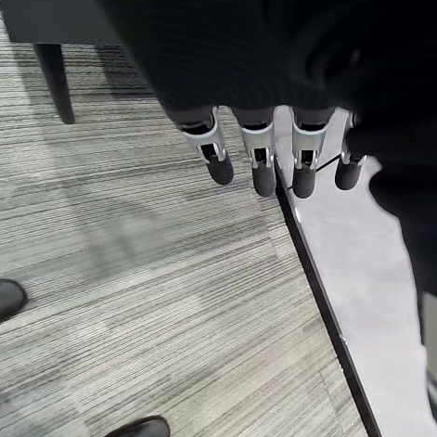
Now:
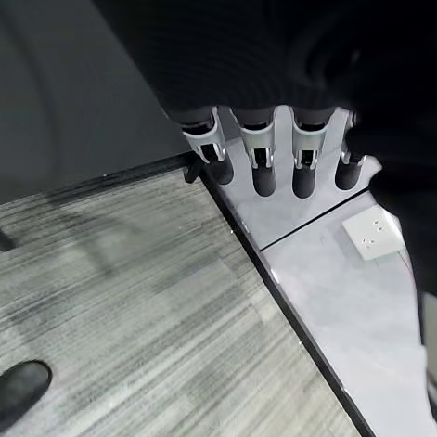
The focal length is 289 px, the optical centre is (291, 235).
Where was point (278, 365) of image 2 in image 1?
[285, 299]
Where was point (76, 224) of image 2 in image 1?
[128, 115]
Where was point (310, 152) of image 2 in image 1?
on the gripper
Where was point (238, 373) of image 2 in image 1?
[247, 293]
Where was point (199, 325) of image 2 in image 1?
[219, 239]
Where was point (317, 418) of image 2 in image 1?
[311, 359]
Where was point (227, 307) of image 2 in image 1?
[248, 233]
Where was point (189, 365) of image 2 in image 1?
[205, 270]
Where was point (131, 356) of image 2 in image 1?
[156, 244]
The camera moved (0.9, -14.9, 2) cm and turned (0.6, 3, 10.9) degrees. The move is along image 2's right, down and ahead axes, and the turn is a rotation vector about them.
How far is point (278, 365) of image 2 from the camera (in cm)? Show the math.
Match in image 1: (285, 299)
Lens distortion: small
With the camera's turn undone = (285, 299) rotated by (-0.6, -3, -10.9) degrees = (282, 304)
Parallax in y = 304 - 365 = -61 px
Pixels from centre = 304 - 235 = 69 px
Depth = (focal length · move down - pixels from centre · move ahead) / parallax = (289 · (-14.9) - 69 · 2) / (-61) = (-4306.1 - 138) / (-61) = -4444.1 / (-61) = 72.9 cm
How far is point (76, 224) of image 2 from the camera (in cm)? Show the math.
Match in image 1: (128, 115)
Lens distortion: small
With the camera's turn undone = (128, 115) rotated by (-0.6, -3, -10.9) degrees = (88, 150)
Parallax in y = 150 - 224 = -74 px
Pixels from centre = 150 - 235 = -85 px
Depth = (focal length · move down - pixels from centre · move ahead) / parallax = (289 · (-14.9) - (-85) · 2) / (-74) = (-4306.1 - (-170)) / (-74) = -4136.1 / (-74) = 55.9 cm
